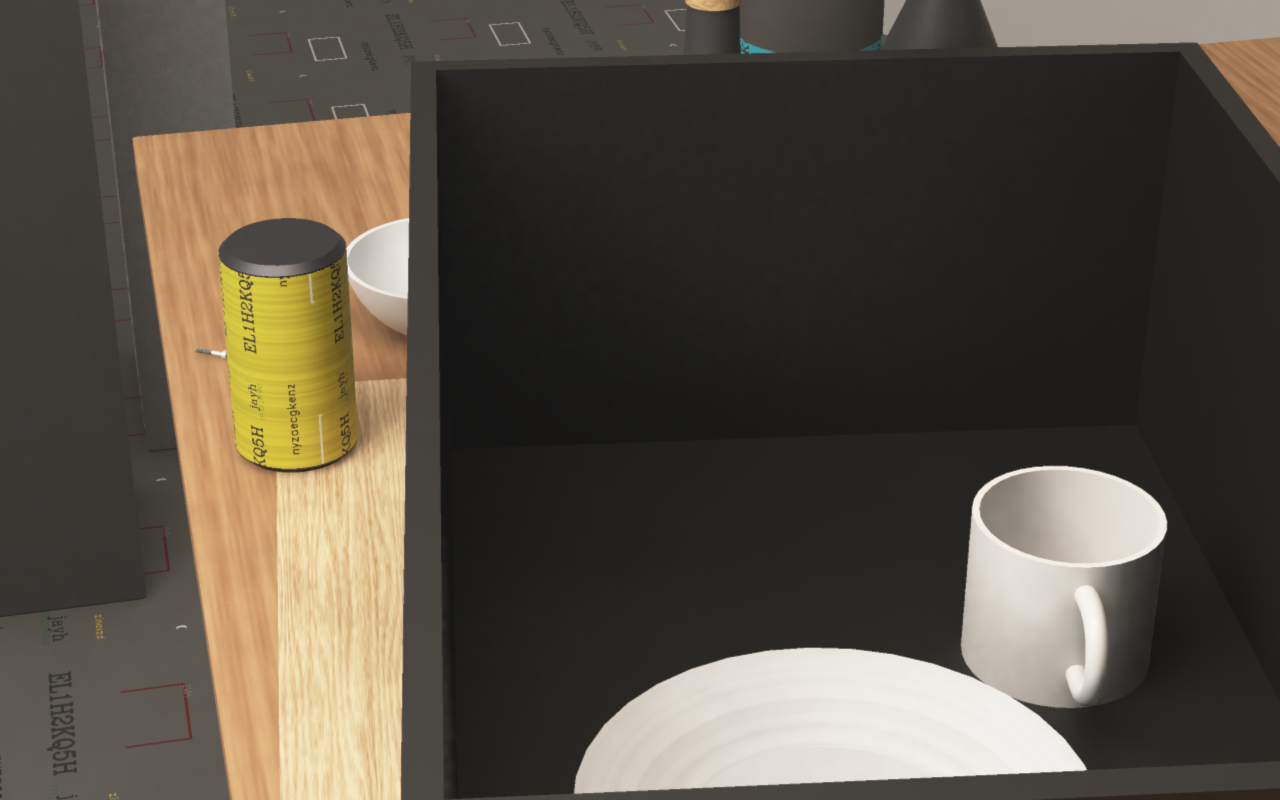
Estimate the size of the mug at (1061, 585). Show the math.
Physical size ≈ 11.5 cm
Edge pixels: (1048, 705), (1074, 468)
Apparent size = √((1074 - 1048)² + (705 - 468)²) = 238 px
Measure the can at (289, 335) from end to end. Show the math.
Physical size ≈ 13.4 cm
Edge pixels: (279, 218), (302, 471)
Apparent size = √((302 - 279)² + (471 - 218)²) = 254 px
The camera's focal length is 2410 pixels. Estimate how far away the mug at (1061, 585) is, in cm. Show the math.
Depth = focal length · physical size / apparent size = 2410 · 11.5 / 238 = 116.4 cm
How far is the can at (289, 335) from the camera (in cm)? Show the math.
Depth = focal length · physical size / apparent size = 2410 · 13.4 / 254 = 127.1 cm
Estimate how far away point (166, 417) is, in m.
2.915
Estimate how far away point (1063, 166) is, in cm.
124.6
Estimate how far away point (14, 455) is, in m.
2.531
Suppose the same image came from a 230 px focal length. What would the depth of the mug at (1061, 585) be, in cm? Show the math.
Depth = focal length · physical size / apparent size = 230 · 11.5 / 238 = 11.1 cm
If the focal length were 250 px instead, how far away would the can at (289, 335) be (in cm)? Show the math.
Depth = focal length · physical size / apparent size = 250 · 13.4 / 254 = 13.2 cm
